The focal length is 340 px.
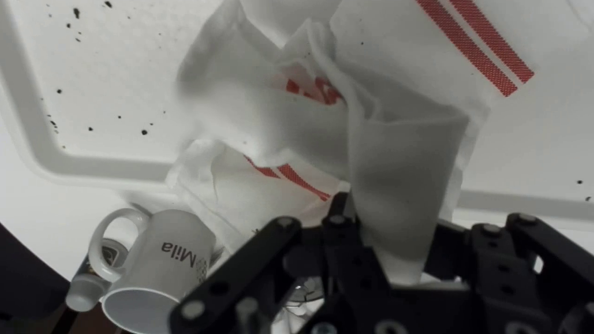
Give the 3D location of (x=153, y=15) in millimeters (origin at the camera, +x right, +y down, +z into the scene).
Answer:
(-103, -109, 246)

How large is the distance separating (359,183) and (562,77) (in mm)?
225

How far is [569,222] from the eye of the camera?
32.7cm

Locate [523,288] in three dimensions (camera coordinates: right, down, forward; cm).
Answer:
(5.6, 3.0, 8.5)

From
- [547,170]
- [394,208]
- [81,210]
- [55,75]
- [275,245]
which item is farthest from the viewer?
[81,210]

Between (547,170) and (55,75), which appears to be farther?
(547,170)

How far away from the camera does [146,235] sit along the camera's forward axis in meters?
0.346

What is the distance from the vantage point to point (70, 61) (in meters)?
0.268

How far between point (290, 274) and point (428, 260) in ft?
0.186

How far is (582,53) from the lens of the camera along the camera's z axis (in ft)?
0.813

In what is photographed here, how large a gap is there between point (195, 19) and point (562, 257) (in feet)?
0.815

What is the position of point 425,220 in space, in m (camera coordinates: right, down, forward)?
(0.050, 0.021, 0.133)

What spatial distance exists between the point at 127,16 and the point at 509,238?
26.9 centimetres

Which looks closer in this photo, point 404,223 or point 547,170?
point 404,223

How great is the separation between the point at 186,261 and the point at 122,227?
3.90 inches

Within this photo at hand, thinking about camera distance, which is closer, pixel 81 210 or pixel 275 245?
pixel 275 245

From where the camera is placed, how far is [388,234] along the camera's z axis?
0.132 m

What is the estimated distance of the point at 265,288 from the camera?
0.104 m

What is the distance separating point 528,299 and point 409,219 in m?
0.054

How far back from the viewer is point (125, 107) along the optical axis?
0.290 metres

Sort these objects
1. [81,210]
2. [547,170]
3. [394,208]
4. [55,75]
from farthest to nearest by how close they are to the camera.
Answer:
[81,210] → [547,170] → [55,75] → [394,208]

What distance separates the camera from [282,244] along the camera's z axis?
0.113 meters

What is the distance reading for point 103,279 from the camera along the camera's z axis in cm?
33.7
